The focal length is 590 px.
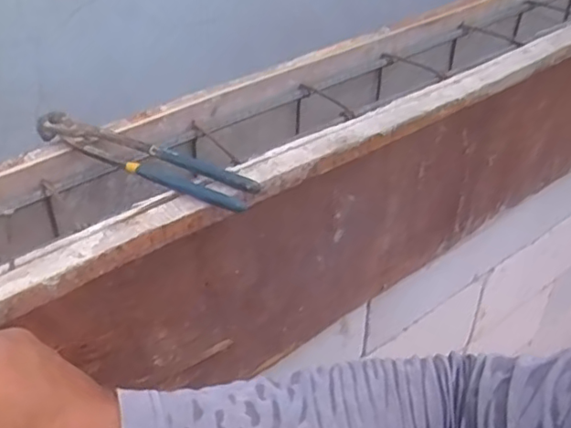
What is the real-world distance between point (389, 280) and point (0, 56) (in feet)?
2.83

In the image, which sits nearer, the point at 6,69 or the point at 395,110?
the point at 395,110

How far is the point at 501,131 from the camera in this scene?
0.81m

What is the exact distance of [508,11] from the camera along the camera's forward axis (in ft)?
2.77

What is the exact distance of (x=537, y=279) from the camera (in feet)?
4.18

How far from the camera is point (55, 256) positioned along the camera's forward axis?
0.45 meters

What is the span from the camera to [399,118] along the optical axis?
0.60 meters

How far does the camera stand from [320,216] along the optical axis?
0.65m

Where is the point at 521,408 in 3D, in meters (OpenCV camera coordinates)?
(0.139, 0.114, 0.348)

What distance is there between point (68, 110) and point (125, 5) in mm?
258

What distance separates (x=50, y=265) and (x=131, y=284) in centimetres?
9.6

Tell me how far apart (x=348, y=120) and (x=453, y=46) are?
29.4cm

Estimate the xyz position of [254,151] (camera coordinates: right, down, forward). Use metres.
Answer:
(-0.036, -0.073, 0.686)

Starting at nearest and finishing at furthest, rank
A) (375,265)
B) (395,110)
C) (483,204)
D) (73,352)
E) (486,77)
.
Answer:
1. (73,352)
2. (395,110)
3. (486,77)
4. (375,265)
5. (483,204)

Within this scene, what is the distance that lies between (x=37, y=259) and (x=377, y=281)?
47.8cm

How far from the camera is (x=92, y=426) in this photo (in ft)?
1.11

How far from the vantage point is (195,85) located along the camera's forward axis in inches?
59.60

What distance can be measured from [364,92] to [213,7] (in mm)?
788

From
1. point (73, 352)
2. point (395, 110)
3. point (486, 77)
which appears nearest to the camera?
point (73, 352)

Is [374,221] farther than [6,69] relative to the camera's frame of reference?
No

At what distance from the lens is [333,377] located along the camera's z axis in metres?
0.40

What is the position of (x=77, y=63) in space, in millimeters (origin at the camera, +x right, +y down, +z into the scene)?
(-437, -316, 1229)

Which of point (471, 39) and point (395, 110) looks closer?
point (395, 110)
